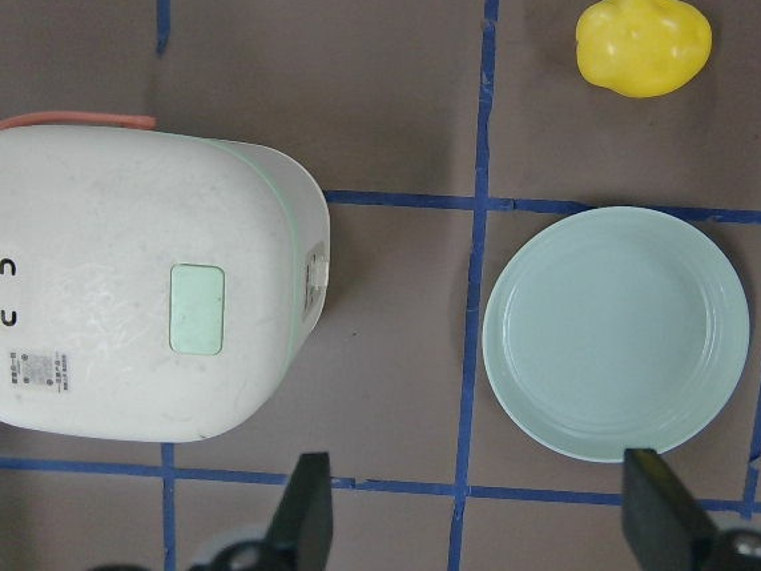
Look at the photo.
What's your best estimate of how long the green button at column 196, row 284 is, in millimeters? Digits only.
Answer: 44
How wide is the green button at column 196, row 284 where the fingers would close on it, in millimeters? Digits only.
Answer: 25
